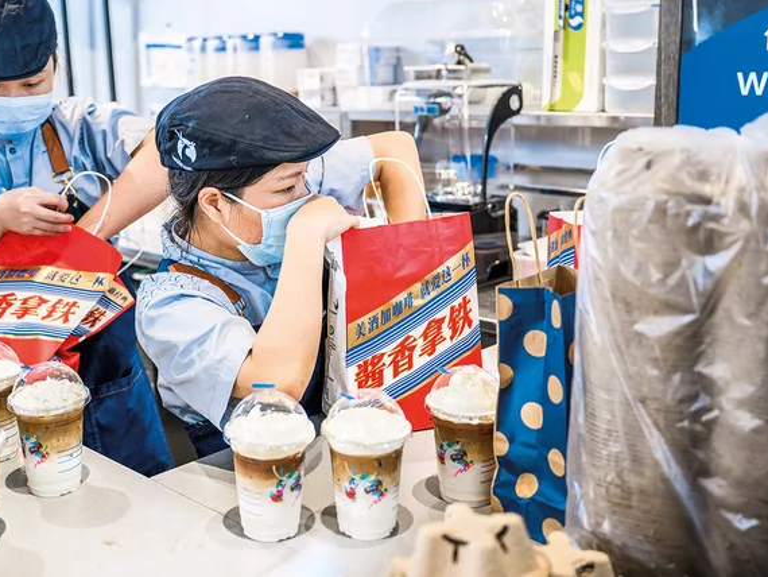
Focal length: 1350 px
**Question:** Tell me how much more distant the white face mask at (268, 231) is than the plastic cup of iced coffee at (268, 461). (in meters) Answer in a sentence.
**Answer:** The camera's distance to the white face mask at (268, 231) is greater than its distance to the plastic cup of iced coffee at (268, 461) by 0.32m.

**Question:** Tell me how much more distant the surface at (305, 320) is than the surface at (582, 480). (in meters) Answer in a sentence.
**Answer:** The camera's distance to the surface at (305, 320) is greater than its distance to the surface at (582, 480) by 0.44m.

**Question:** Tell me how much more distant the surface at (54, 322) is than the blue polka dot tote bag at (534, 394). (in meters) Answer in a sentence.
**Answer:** The camera's distance to the surface at (54, 322) is greater than its distance to the blue polka dot tote bag at (534, 394) by 0.53m.

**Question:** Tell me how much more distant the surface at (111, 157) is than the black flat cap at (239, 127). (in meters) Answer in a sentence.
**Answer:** The camera's distance to the surface at (111, 157) is greater than its distance to the black flat cap at (239, 127) by 0.59m.

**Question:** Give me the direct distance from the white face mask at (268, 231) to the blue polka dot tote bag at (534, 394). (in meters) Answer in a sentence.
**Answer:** The straight-line distance between the white face mask at (268, 231) and the blue polka dot tote bag at (534, 394) is 0.50m.

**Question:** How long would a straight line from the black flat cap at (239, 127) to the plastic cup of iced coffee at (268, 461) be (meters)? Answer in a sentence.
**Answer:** The vector from the black flat cap at (239, 127) to the plastic cup of iced coffee at (268, 461) has a length of 0.47m.

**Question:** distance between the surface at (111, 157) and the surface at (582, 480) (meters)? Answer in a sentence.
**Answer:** Taking depth into account, the surface at (111, 157) and the surface at (582, 480) are 1.24m apart.

